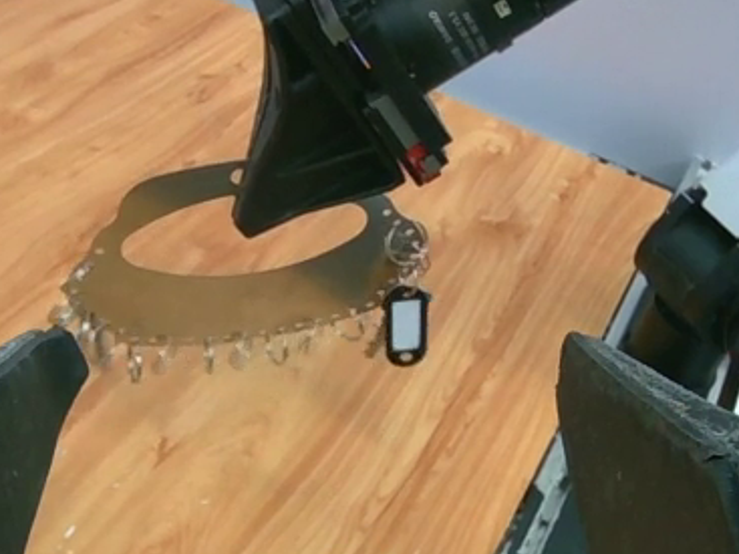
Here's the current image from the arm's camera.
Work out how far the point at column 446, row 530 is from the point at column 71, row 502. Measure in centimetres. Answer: roughly 22.4 cm
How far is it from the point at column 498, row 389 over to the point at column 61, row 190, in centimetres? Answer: roughly 37.7 cm
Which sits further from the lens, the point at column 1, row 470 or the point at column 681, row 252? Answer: the point at column 681, row 252
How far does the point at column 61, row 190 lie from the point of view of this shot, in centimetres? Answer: roughly 69.0 cm
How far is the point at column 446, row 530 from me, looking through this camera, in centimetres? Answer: roughly 53.8 cm
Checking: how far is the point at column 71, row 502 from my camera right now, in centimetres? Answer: roughly 50.3 cm
